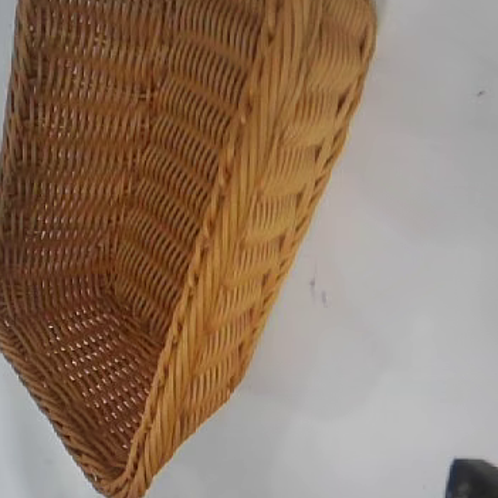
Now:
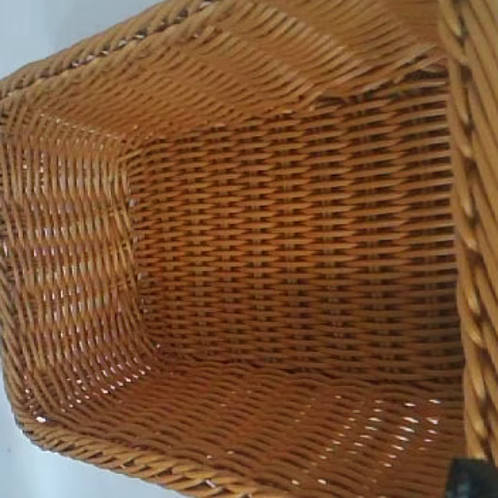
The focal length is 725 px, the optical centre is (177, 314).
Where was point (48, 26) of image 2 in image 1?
hidden
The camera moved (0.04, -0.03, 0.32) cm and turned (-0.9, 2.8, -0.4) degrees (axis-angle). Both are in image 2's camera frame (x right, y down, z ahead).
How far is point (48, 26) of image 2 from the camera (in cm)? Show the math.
Match in image 1: hidden, so can't triangulate
Depth: about 47.7 cm
